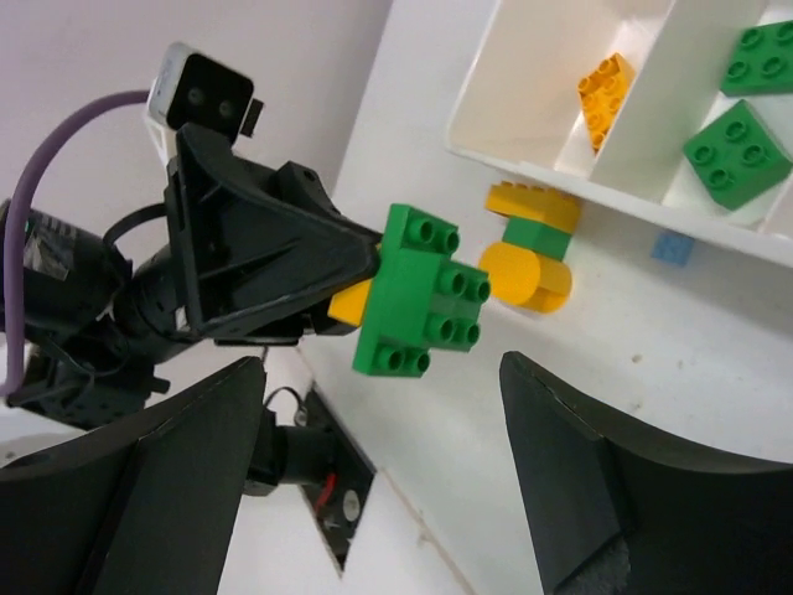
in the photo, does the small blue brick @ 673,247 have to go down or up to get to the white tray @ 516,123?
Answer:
Up.
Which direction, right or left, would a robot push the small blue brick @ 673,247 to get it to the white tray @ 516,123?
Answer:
Left.
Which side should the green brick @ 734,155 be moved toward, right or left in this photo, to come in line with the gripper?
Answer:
Left.
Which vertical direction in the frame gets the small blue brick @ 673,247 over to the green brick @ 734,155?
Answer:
Up.
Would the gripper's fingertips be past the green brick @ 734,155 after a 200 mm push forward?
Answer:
Yes.
